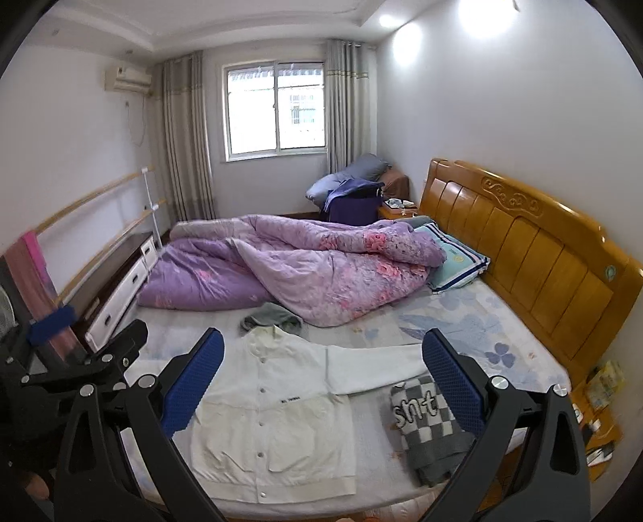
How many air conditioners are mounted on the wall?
There is one air conditioner on the wall.
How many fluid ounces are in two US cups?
Two US cups equal 16 US fluid ounces.
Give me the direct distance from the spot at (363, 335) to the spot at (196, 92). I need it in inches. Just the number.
124.5
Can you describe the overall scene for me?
This is a bright bedroom seen from above the foot of a bed, with two black robot grippers in the foreground. Clothes are laid out on the mattress near a bunched-up floral quilt. A curtained window is at the back, and an air conditioner is mounted on the left wall.
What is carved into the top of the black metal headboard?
The headboard is brown wood, with a scrolling carved design.
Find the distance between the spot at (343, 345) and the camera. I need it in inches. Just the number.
35.0
